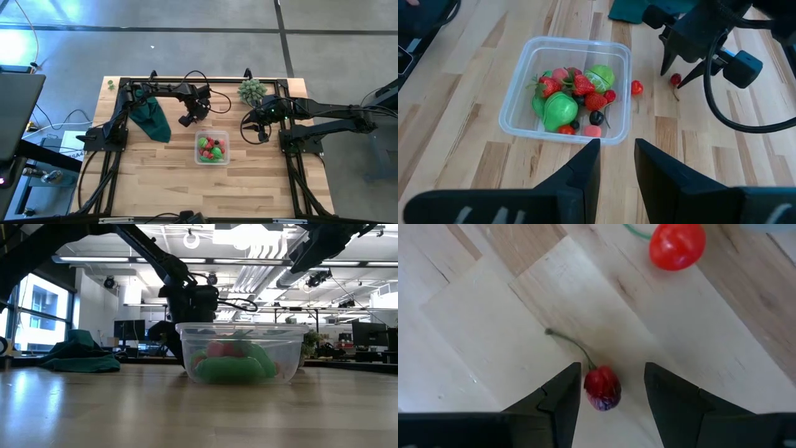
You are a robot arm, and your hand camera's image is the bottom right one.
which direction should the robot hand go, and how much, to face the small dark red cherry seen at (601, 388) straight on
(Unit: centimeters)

You'd go 0.9 cm left and 0.1 cm down.

